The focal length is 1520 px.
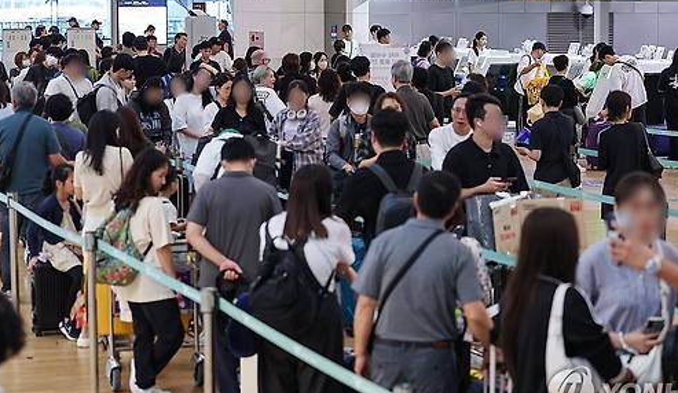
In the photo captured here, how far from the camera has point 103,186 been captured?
9.26 m

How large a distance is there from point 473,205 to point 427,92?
5759mm

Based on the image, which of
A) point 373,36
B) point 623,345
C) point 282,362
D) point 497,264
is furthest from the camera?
point 373,36

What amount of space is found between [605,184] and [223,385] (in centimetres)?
370

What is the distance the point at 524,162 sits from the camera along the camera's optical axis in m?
19.7

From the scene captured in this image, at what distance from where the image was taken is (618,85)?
17.8m

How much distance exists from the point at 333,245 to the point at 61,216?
415cm

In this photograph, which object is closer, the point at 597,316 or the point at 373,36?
the point at 597,316

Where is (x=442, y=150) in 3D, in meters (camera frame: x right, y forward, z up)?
(0.67, 9.88, 0.30)

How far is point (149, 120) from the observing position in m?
12.6

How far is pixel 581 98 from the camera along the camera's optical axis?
1895 centimetres

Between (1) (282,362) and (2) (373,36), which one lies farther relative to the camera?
(2) (373,36)

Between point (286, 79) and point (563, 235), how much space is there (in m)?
9.75

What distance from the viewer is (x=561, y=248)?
5048 mm

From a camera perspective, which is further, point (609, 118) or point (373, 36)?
point (373, 36)

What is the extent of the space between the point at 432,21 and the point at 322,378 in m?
21.2

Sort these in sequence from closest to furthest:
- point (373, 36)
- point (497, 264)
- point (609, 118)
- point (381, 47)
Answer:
point (497, 264)
point (609, 118)
point (381, 47)
point (373, 36)

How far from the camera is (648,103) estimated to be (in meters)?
20.6

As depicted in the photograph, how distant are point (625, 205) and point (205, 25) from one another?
65.5 ft

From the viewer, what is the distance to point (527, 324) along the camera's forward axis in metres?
5.10

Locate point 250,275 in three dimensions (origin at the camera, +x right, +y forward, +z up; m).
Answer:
(-0.46, 7.89, -0.41)

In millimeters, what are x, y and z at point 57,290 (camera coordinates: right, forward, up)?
(-1922, 10397, -642)

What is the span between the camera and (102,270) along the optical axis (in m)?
8.28
